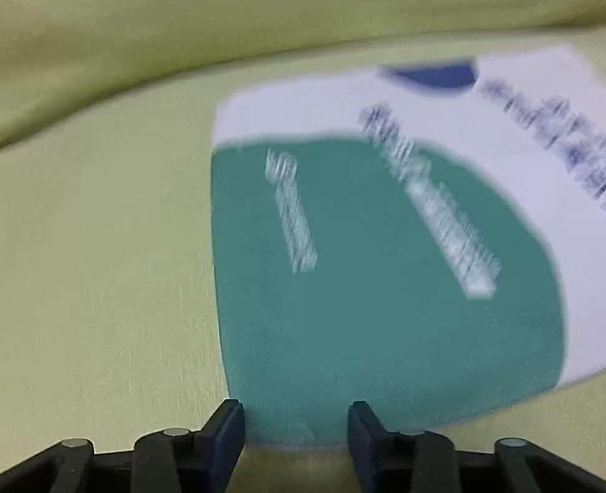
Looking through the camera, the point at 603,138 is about 12 inches away.
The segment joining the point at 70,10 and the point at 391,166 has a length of 15 inches.
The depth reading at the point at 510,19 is 20 inches.
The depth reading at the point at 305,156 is 13 inches.
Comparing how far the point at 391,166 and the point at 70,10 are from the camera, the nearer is the point at 391,166.
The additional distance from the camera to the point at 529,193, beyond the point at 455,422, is 3 inches.
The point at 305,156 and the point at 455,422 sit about 8 inches from each other.
